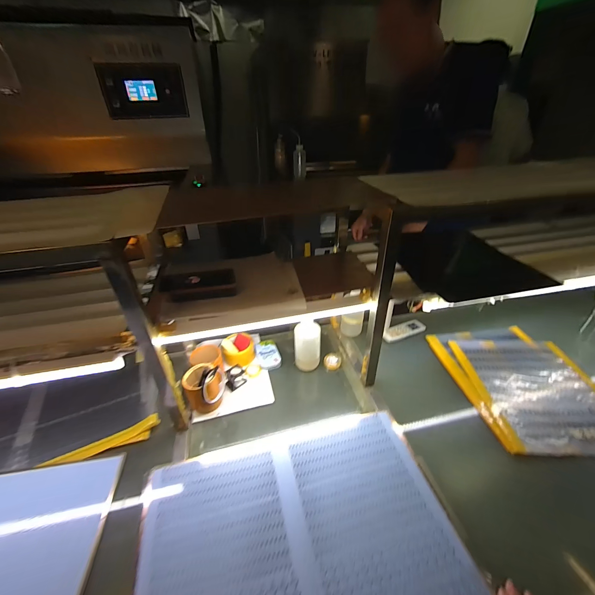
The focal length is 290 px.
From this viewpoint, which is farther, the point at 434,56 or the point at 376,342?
the point at 434,56

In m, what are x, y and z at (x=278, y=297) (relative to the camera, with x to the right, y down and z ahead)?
(-0.043, -0.001, 0.664)

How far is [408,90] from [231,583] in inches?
58.49

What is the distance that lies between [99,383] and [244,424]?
1.458ft

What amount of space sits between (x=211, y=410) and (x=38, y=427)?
454 mm

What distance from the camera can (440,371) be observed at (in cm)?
98.0

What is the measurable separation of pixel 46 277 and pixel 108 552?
2.187ft

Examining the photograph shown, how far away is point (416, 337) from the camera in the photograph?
1.033 meters

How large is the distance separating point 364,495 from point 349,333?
50.5 centimetres

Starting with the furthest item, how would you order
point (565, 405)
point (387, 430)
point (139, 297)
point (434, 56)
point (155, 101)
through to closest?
point (155, 101), point (434, 56), point (565, 405), point (387, 430), point (139, 297)

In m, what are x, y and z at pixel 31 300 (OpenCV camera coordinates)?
(-0.732, 0.007, 0.798)

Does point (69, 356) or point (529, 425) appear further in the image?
point (529, 425)

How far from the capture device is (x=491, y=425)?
29.19 inches

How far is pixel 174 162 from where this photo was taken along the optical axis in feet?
7.494

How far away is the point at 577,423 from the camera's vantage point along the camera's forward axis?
2.440 ft

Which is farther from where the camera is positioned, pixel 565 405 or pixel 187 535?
pixel 565 405

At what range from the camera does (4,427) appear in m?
0.925

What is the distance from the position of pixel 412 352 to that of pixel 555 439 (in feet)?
1.377

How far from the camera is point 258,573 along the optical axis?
512 mm

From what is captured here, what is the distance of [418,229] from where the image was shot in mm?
1161

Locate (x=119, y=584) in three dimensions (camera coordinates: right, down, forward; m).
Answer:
(-0.307, 0.495, 0.501)

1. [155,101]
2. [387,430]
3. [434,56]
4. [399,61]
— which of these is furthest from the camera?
[155,101]

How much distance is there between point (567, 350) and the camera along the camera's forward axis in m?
1.263
